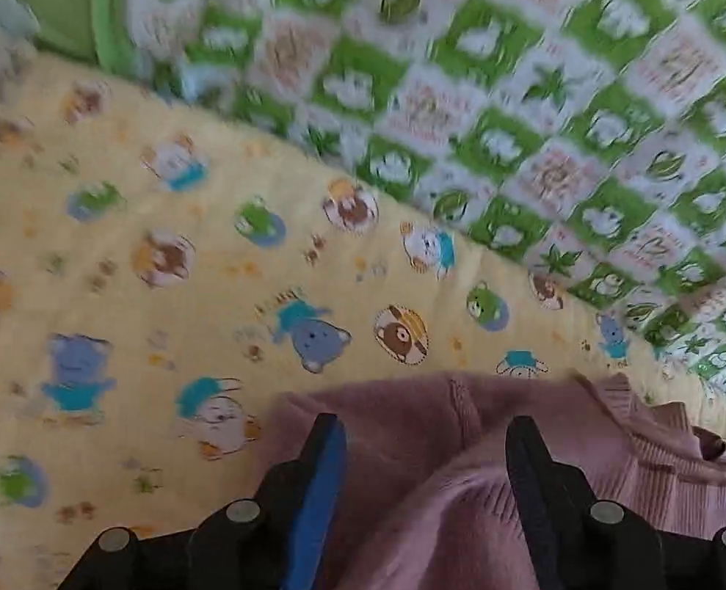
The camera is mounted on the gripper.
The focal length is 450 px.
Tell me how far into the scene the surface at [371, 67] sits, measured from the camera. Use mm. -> Along the camera's viewing axis, the surface at [371, 67] is 204 mm out.
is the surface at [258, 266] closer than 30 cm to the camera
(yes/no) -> yes
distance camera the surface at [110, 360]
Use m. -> Along the camera's viewing axis, the surface at [110, 360] is 0.175 m out.
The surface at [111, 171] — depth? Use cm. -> The surface at [111, 171] lies at roughly 21.1 cm from the camera.
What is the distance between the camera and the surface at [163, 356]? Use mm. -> The surface at [163, 356] appears at a camera distance of 185 mm.
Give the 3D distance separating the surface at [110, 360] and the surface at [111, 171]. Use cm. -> As the crow flies, the surface at [110, 360] to the surface at [111, 171] is 10.3 cm.
